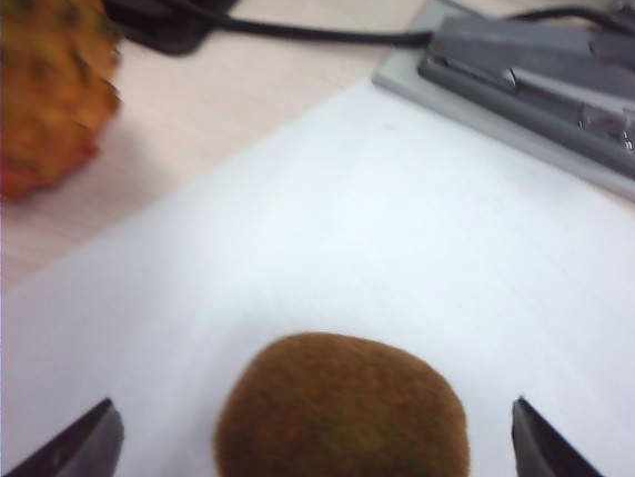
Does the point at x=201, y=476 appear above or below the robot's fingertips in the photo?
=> The point at x=201, y=476 appears below the robot's fingertips in the photo.
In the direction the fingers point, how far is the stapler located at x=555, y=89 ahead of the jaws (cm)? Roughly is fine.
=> About 19 cm along the axis.
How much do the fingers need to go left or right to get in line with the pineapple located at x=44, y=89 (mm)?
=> I'd say 92 mm left.
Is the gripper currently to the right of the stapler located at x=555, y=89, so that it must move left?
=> No.
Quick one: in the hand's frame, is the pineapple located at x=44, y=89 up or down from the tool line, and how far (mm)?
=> The gripper should go 30 mm up.
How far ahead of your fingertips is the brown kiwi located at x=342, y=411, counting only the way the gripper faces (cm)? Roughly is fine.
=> The brown kiwi located at x=342, y=411 is 2 cm ahead.
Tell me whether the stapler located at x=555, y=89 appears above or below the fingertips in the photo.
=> In the photo, the stapler located at x=555, y=89 is above the fingertips.
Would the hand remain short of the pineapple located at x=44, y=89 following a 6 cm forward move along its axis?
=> Yes.
